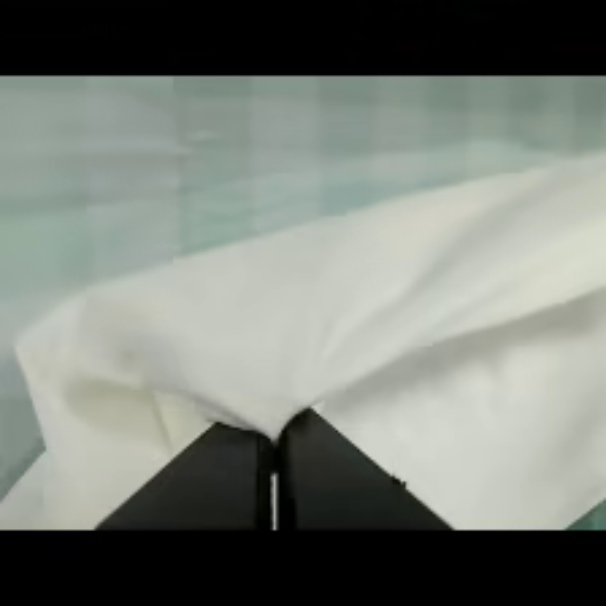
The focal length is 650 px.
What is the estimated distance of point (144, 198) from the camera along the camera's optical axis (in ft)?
0.88

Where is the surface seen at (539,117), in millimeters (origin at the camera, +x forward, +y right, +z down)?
(423, 168, -128)

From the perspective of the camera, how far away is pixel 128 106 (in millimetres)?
259

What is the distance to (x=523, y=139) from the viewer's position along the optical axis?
417mm

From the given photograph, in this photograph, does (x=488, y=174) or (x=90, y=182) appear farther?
(x=488, y=174)

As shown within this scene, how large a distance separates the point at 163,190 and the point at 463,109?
0.20 meters

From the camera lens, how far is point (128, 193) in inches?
10.39

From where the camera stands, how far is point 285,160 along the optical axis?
1.011ft

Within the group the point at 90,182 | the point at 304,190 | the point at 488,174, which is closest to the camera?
the point at 90,182

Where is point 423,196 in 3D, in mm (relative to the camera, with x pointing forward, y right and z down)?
(369, 80, -67)

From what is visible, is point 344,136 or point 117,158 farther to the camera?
point 344,136

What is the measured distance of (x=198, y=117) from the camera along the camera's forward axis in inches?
10.93

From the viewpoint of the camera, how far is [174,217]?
0.28 meters

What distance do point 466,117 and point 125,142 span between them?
8.43 inches

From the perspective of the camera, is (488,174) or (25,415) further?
(488,174)

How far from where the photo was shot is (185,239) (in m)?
0.28

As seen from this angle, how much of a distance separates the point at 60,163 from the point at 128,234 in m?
0.04

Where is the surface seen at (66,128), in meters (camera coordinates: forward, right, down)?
(0.245, -0.082, -0.070)

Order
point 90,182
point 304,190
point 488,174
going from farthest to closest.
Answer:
point 488,174, point 304,190, point 90,182

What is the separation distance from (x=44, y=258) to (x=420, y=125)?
8.55 inches

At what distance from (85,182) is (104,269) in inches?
1.37

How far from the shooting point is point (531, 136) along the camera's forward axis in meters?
0.42
